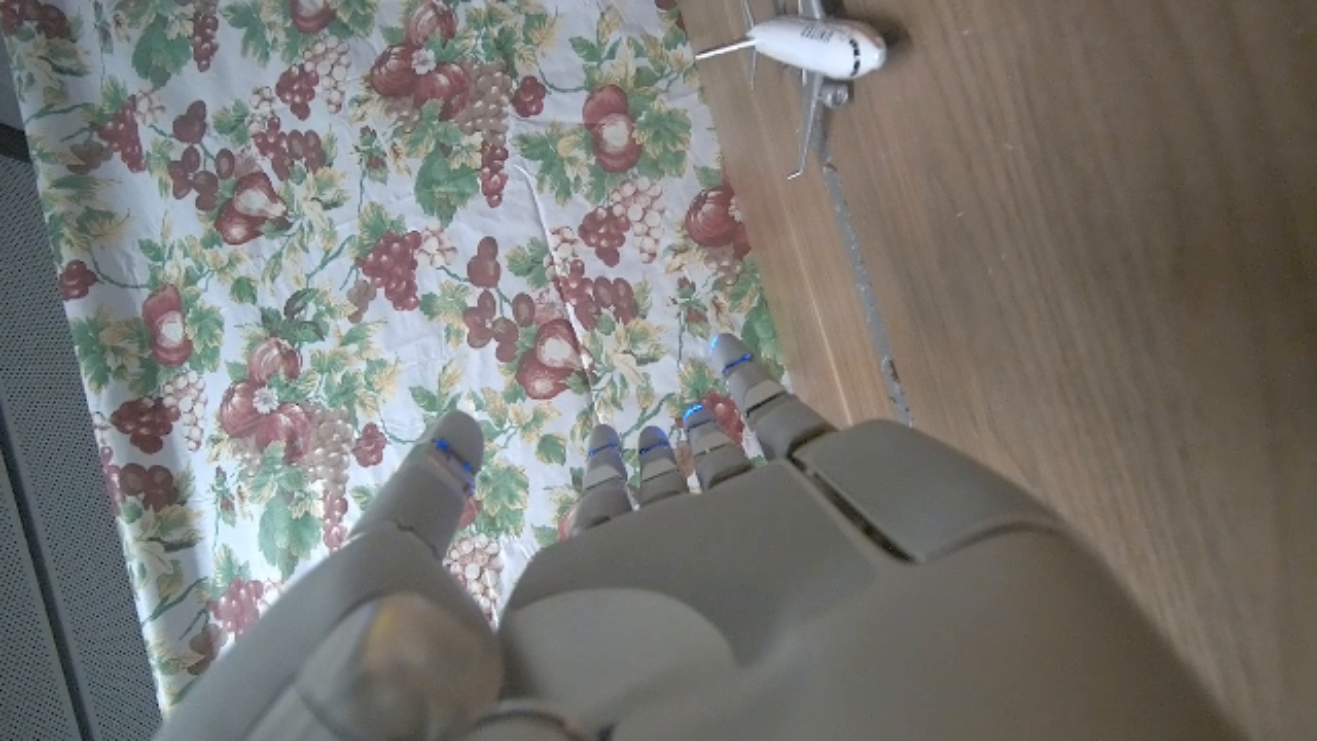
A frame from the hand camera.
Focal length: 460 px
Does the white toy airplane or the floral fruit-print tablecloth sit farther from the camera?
floral fruit-print tablecloth
